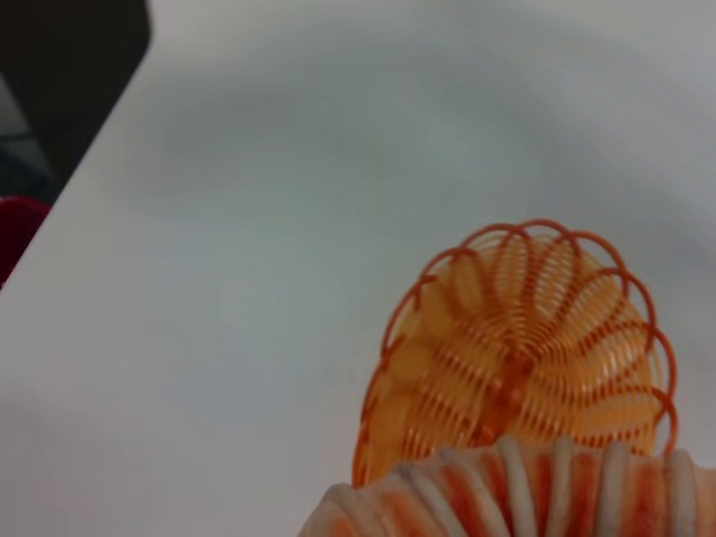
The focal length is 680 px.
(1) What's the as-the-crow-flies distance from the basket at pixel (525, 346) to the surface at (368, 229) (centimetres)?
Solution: 10.0 centimetres
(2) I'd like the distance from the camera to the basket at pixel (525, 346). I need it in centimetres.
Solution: 33.1 centimetres
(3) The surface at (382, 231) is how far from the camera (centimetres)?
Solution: 35.9 centimetres
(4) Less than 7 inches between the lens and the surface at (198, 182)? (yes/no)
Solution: No
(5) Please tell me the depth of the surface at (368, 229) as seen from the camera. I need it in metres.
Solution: 0.358 metres
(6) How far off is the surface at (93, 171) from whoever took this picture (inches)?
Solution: 13.6 inches
